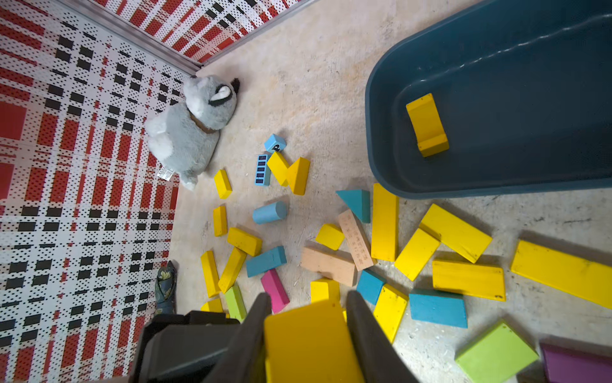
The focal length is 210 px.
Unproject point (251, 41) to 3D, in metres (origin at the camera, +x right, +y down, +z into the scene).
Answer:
(-0.136, -0.334, 0.523)

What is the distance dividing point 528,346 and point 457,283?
0.205 ft

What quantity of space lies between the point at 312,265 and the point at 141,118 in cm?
64.3

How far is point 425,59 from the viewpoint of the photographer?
0.803ft

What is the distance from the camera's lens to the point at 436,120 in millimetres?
240

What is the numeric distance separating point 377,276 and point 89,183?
0.696 metres

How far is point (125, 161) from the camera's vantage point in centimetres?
59.4

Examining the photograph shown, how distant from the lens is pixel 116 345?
577mm

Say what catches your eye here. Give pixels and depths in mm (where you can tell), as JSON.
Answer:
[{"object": "tub", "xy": [497, 186]}, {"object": "yellow block", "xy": [307, 345], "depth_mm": 74}]

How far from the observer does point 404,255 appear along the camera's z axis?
0.242 metres

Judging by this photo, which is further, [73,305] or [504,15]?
[73,305]

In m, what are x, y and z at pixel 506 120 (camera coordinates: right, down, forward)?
(0.205, -0.066, 0.221)

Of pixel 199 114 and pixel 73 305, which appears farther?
pixel 73 305

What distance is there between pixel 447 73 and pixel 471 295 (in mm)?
230

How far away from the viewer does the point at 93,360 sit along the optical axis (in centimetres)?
54.2

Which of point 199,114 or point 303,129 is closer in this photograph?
point 303,129

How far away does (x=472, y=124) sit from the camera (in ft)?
0.780

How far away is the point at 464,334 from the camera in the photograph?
22.2 centimetres
